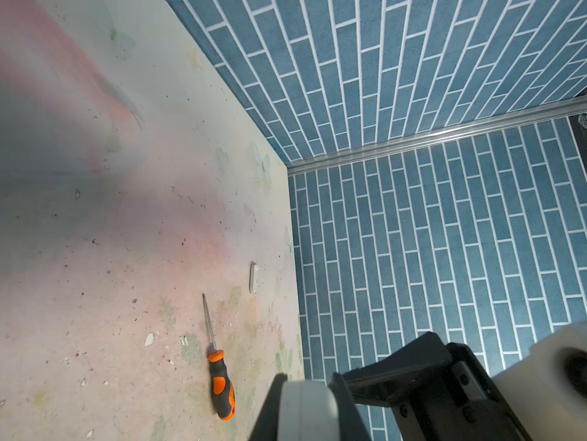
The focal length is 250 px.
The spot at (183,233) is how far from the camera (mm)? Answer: 316 mm
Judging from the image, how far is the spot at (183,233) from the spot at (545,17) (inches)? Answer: 27.2 in
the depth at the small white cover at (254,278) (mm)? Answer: 473 mm
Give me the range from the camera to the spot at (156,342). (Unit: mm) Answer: 249 mm
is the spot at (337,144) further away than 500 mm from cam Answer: Yes
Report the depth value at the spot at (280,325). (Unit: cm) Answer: 56.5 cm
